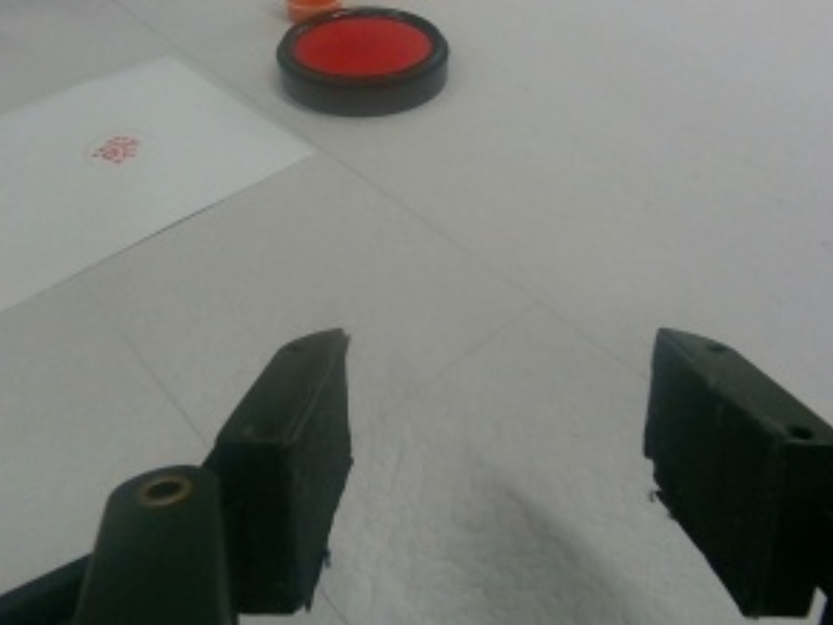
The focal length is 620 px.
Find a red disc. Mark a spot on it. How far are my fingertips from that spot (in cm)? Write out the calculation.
Where the fingertips would meet: pixel (493, 378), depth ~ 11.2 cm
Red disc: pixel (358, 47), depth ~ 24.9 cm
Ahead = object depth - fingertip depth = 24.9 - 11.2 = 13.7 cm
Right of the fingertips ~ -4.3 cm
Down from the fingertips ~ -12.5 cm
Total distance = sqrt(ahead**2 + right**2 + down**2) = sqrt(13.7**2 + (-4.3)**2 + (-12.5)**2) = 19.0 cm
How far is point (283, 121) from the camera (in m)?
0.234
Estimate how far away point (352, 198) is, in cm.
20.4
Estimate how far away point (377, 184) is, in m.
0.210
